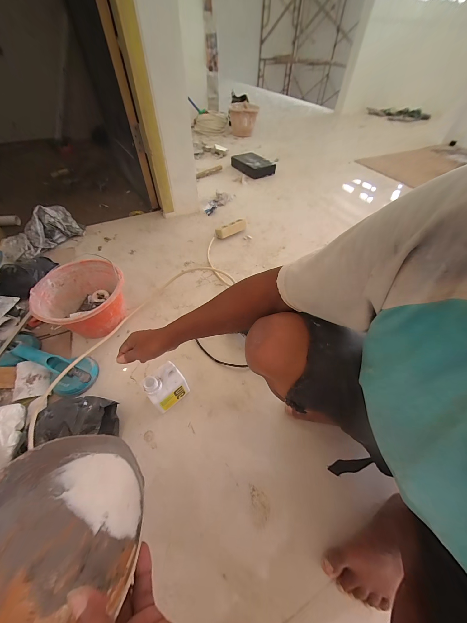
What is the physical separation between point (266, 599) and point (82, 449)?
43.9cm

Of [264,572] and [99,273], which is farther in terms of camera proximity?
[99,273]

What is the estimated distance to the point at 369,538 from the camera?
0.428 metres

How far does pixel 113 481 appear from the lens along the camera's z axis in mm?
293

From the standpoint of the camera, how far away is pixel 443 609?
22.1 centimetres

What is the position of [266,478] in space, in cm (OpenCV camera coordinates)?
(7.8, 39.1, 52.2)

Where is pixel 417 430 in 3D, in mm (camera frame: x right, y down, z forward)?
(185, 120, 225)

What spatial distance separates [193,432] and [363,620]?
45.9 cm

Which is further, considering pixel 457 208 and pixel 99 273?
pixel 99 273

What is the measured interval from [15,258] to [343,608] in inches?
58.84

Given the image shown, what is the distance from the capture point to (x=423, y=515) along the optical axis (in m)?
0.239

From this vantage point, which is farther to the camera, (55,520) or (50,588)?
(55,520)

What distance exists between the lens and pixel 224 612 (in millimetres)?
392

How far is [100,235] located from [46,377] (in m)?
0.801

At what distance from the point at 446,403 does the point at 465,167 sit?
0.602ft

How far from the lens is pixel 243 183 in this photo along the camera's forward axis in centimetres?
161.6

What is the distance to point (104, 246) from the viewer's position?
1109 mm

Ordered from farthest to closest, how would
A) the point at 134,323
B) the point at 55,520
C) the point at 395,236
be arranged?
1. the point at 134,323
2. the point at 55,520
3. the point at 395,236

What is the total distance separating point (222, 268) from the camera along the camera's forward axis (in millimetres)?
979

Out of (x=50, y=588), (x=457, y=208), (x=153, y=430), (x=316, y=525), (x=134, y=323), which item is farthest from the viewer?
(x=134, y=323)

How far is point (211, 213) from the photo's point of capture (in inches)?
51.94

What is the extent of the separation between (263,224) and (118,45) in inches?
35.76

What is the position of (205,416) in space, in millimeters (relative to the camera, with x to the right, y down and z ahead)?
(-74, 281, 600)
